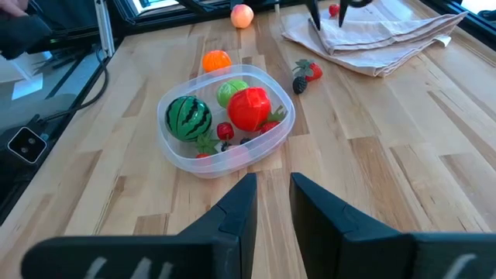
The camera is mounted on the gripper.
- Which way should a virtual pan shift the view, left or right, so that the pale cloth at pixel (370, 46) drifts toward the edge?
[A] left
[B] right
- [A] left
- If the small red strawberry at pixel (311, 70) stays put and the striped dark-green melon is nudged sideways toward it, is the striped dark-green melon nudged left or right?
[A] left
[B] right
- [B] right
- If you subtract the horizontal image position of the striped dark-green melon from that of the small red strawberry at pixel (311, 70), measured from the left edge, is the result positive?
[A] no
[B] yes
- [B] yes
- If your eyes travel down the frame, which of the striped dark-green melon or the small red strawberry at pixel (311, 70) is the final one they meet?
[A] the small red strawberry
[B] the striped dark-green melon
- [B] the striped dark-green melon
